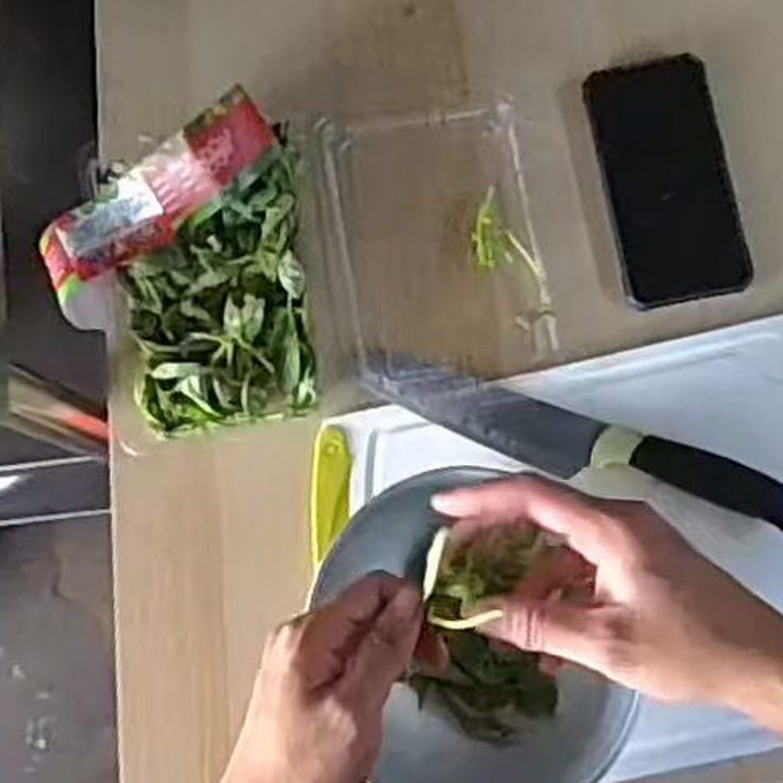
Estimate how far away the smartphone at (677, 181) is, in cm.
66.5
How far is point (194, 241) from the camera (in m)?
0.598
